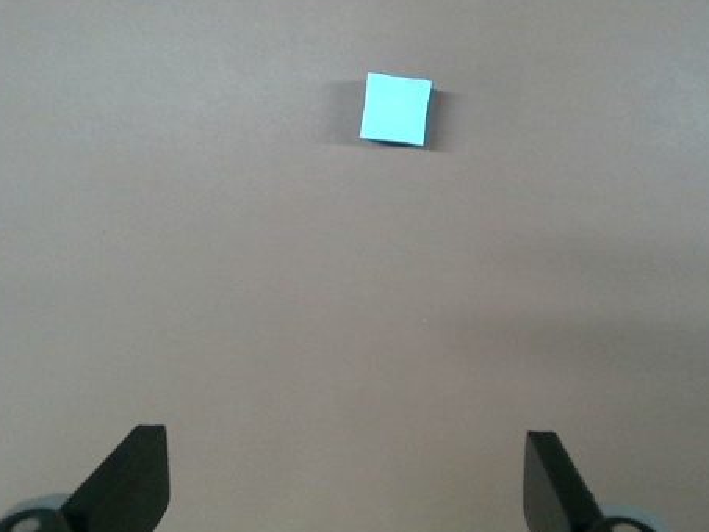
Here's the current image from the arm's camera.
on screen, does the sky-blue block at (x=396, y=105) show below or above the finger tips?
above
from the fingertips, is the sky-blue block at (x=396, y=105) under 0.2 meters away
no
